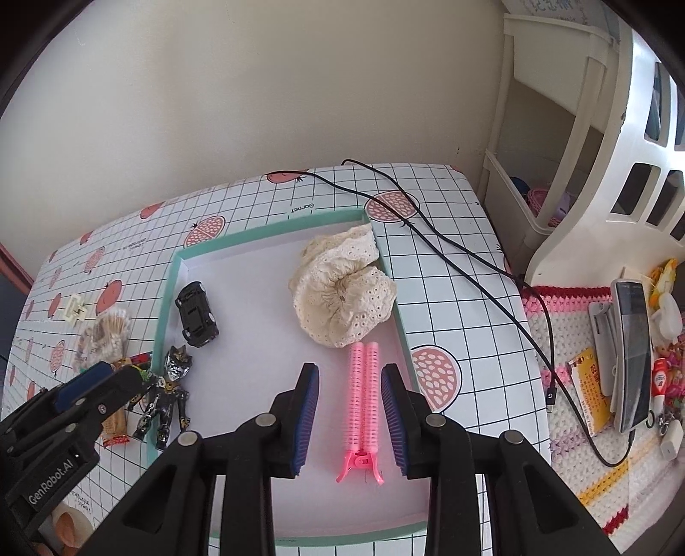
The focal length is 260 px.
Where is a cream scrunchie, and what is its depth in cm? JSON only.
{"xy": [355, 303], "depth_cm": 19.1}
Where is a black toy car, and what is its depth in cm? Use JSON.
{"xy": [198, 321], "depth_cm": 21.3}
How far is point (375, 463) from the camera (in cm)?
15.0
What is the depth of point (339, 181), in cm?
34.7
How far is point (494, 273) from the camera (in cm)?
24.6
